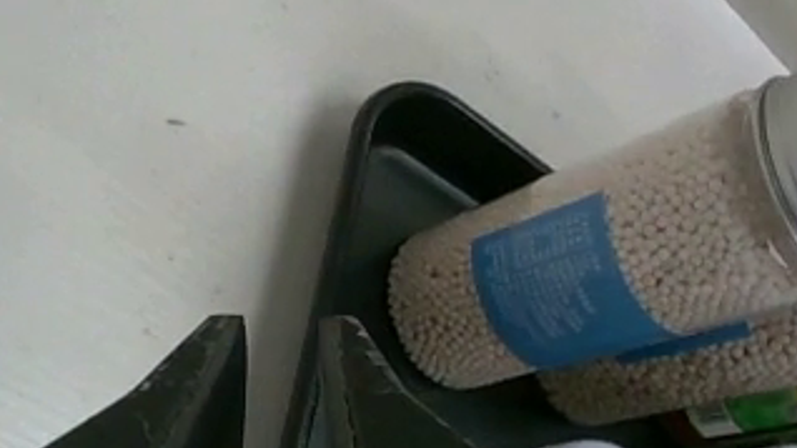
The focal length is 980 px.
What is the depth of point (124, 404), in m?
0.10
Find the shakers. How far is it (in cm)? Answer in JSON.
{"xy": [627, 264], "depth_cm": 26.5}
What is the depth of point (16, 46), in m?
0.28
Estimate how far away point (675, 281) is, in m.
0.26
